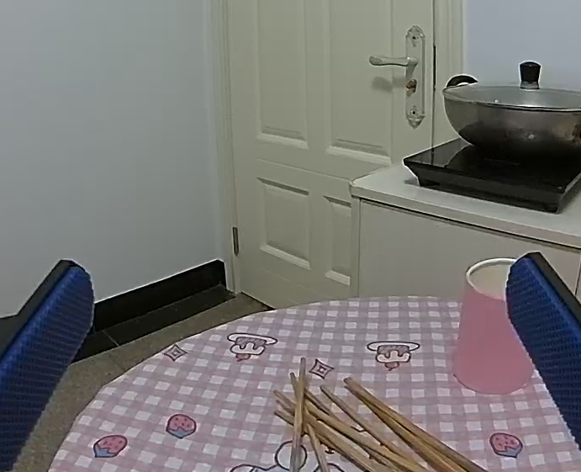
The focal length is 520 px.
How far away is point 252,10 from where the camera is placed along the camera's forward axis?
1605mm

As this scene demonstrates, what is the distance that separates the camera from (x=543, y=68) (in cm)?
101.0

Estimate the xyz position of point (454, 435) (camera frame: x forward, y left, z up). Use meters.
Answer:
(0.412, -0.136, -0.178)

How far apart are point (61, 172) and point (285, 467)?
1.427 meters

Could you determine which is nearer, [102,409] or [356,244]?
[102,409]

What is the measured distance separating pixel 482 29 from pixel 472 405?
940 mm

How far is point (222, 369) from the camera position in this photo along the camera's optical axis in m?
0.521

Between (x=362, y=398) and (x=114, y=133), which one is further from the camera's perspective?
(x=114, y=133)

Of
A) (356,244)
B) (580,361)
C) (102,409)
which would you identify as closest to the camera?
(580,361)

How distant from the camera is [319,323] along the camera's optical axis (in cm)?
60.2

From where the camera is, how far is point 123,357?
1682 millimetres

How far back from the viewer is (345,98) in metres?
1.447

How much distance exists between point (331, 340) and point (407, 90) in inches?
35.64

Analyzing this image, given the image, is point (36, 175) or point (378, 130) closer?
point (378, 130)

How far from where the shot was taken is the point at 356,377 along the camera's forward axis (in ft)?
1.655

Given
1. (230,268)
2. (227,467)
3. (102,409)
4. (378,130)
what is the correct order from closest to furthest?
(227,467) < (102,409) < (378,130) < (230,268)

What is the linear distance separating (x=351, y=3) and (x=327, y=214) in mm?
647

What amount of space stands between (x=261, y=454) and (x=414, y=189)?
0.546 m

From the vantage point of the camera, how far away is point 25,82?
139.6 cm

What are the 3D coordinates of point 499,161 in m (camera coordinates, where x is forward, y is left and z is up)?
(0.800, -0.341, 0.112)

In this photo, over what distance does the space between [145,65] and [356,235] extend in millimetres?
1130

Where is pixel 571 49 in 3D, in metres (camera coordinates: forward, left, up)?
(0.948, -0.608, 0.372)

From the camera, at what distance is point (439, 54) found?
1.177 metres
